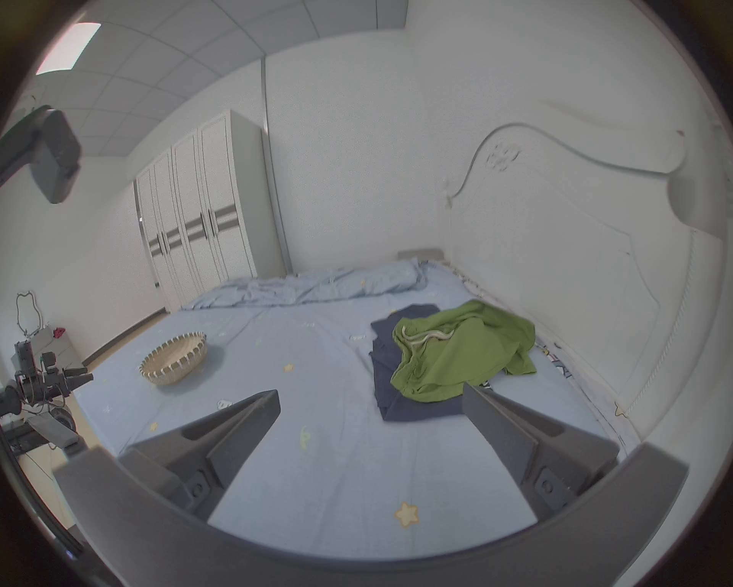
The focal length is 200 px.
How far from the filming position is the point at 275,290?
3.379ft

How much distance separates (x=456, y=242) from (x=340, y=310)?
816 mm

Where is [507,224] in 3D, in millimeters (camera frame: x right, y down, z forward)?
(500, -242, 573)

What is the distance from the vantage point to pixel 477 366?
0.36 meters

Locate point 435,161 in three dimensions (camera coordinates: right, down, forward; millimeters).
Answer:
(557, -1032, 1318)

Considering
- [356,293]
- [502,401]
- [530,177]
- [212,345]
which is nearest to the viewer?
[502,401]

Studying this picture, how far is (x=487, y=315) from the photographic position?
524mm

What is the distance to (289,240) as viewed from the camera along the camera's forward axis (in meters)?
1.94

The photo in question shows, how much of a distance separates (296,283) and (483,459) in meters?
1.10

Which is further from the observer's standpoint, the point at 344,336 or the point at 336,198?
the point at 336,198

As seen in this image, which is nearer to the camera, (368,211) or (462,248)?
(462,248)

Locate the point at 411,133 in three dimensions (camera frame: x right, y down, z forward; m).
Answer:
(0.432, -1.467, 1.477)

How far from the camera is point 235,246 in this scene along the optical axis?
146.3 centimetres

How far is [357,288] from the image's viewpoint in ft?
3.11

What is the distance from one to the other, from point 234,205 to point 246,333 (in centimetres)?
120.6

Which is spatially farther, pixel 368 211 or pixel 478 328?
pixel 368 211

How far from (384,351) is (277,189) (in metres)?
1.95

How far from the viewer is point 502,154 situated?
0.50 meters

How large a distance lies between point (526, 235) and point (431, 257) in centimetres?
110.3

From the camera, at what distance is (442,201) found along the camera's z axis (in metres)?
1.29

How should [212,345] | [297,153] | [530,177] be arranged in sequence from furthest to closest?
[297,153]
[212,345]
[530,177]

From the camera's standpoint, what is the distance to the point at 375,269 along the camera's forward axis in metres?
1.07

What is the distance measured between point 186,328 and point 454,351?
123.4cm
